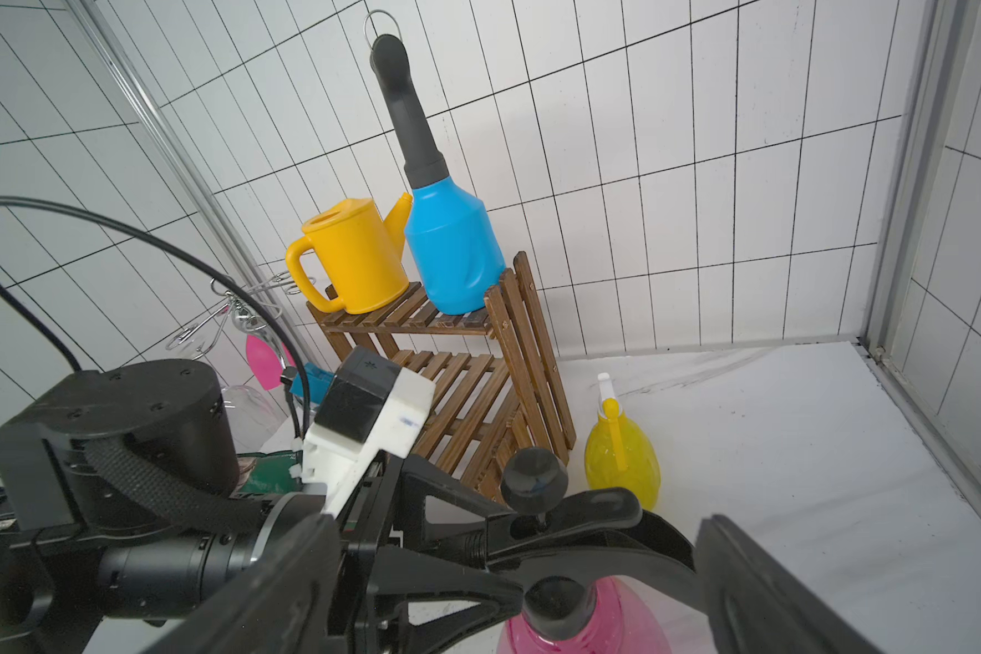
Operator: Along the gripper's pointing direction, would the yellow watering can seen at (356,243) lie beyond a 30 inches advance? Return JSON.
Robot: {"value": false}
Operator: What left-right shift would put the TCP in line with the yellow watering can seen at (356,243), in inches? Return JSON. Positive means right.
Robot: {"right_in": -8.0}
